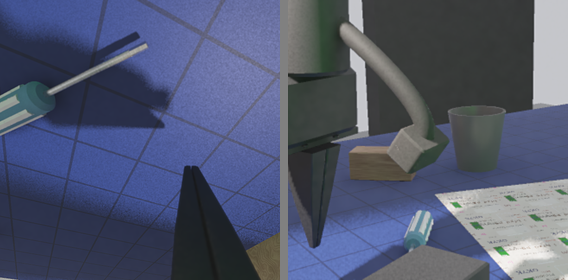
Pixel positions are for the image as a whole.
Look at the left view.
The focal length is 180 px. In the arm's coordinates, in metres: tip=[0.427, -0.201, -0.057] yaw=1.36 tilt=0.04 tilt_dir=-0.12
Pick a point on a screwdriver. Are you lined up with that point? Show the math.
Screwdriver: pixel (30, 101)
Going straight down, the gripper lands at: (185, 132)
Gap right in the image ≈ -0.091 m
Gap up in the image ≈ 0.035 m
Image right, in the arm's axes = (cos(yaw), sin(yaw)) = (cos(1.36), sin(1.36)) = (0.209, 0.978)
Image up, in the arm's axes = (-sin(yaw), cos(yaw)) = (-0.978, 0.209)
Move = gap right × image right + gap up × image up = -0.091 × (0.209, 0.978) + 0.035 × (-0.978, 0.209) = (-0.053, -0.082) m
Goal = tip + move = (0.427, -0.201) + (-0.053, -0.082) = (0.374, -0.283) m
Distance to move = √((-0.053)² + (-0.082)²) = 0.098 m
Lined up (within 0.02 m)? 0.098 ≥ 0.02, so no
